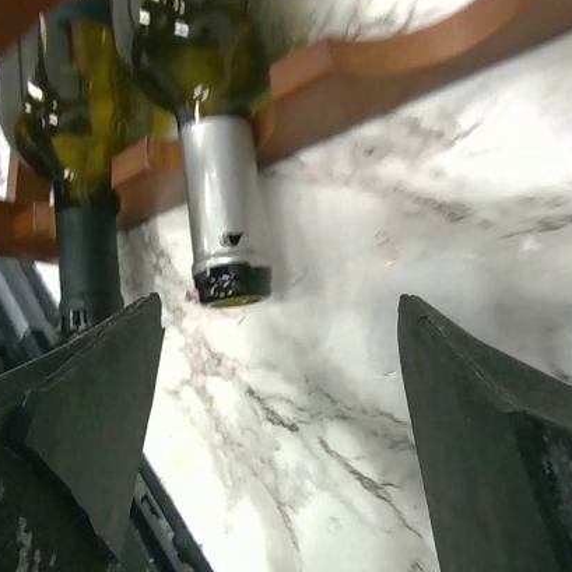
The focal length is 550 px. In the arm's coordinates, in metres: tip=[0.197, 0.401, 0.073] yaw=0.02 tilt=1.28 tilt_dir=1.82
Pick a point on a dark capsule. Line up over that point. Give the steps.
Dark capsule: pixel (88, 252)
Spot straight below the gripper: (385, 337)
Error right in the picture ≈ -0.131 m
Error up in the picture ≈ 0.048 m
Picture right, in the arm's axes = (cos(yaw), sin(yaw)) = (cos(0.02), sin(0.02)) = (1.000, 0.020)
Picture up, in the arm's axes = (-sin(yaw), cos(yaw)) = (-0.020, 1.000)
Move = error right × picture right + error up × picture up = -0.131 × (1.000, 0.020) + 0.048 × (-0.020, 1.000) = (-0.132, 0.045) m
Target = tip + move = (0.197, 0.401) + (-0.132, 0.045) = (0.065, 0.446) m
Length of the move = √((-0.132)² + 0.045²) = 0.139 m
Lined up before the move (within 0.02 m)? 0.139 ≥ 0.02, so no
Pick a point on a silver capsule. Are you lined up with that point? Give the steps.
Silver capsule: pixel (223, 202)
Spot straight below the gripper: (385, 337)
Error right in the picture ≈ -0.038 m
Error up in the picture ≈ 0.047 m
Picture right, in the arm's axes = (cos(yaw), sin(yaw)) = (cos(0.02), sin(0.02)) = (1.000, 0.020)
Picture up, in the arm's axes = (-sin(yaw), cos(yaw)) = (-0.020, 1.000)
Move = error right × picture right + error up × picture up = -0.038 × (1.000, 0.020) + 0.047 × (-0.020, 1.000) = (-0.039, 0.046) m
Target = tip + move = (0.197, 0.401) + (-0.039, 0.046) = (0.158, 0.447) m
Length of the move = √((-0.039)² + 0.046²) = 0.060 m
Lined up (within 0.02 m)? 0.060 ≥ 0.02, so no
